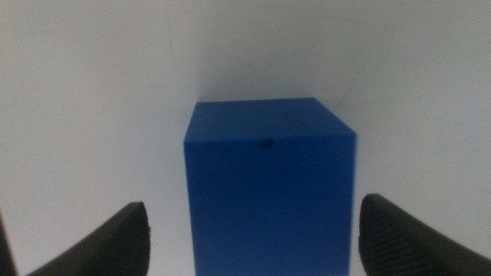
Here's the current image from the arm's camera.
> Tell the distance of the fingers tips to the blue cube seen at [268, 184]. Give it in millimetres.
19
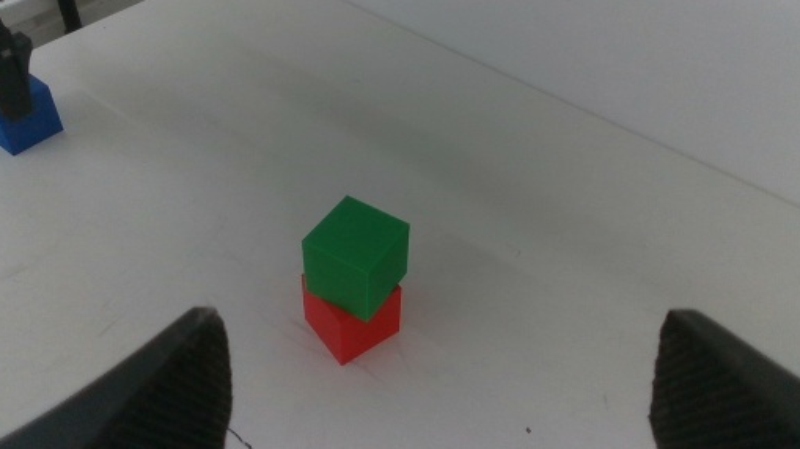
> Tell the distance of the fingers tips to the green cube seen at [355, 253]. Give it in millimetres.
327
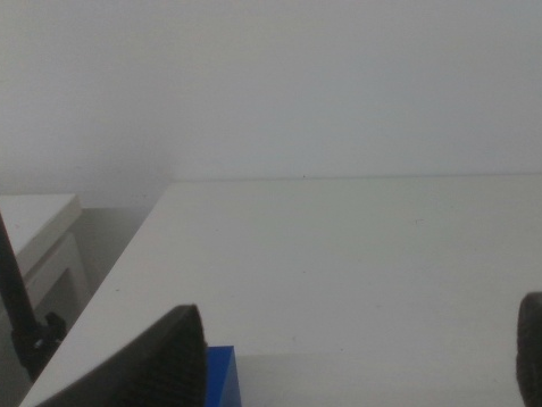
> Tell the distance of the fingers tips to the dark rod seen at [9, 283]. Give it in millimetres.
420
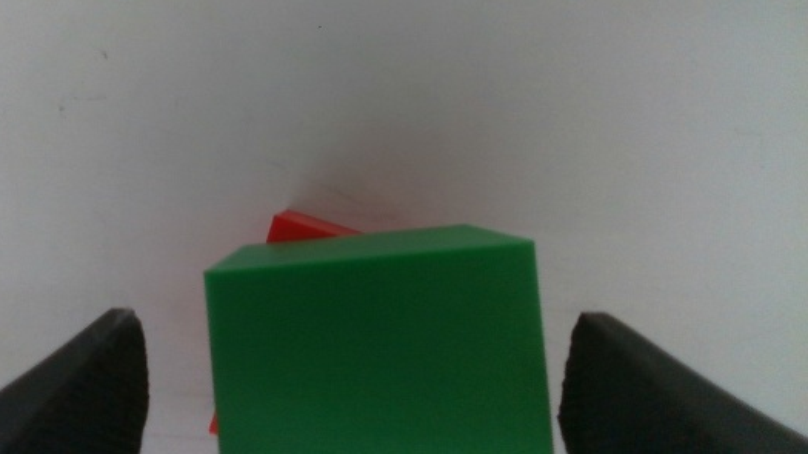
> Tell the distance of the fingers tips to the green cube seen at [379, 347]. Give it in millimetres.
10
